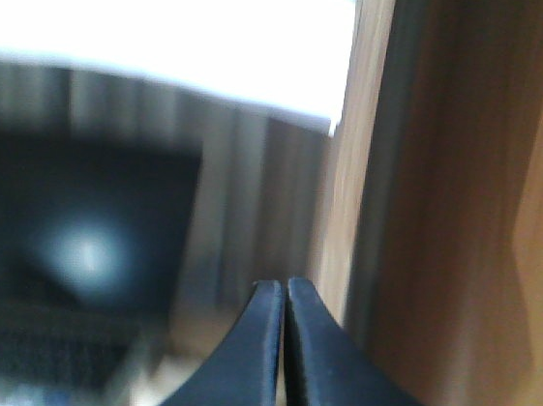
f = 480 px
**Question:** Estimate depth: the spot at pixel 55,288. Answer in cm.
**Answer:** 56.6 centimetres

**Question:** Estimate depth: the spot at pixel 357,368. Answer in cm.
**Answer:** 7.9 centimetres

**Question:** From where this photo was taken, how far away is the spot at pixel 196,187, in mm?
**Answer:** 591 millimetres

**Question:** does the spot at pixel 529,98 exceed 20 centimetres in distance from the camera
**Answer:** yes

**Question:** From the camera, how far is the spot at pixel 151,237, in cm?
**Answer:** 57.6 centimetres

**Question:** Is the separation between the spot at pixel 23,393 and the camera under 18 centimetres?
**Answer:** no

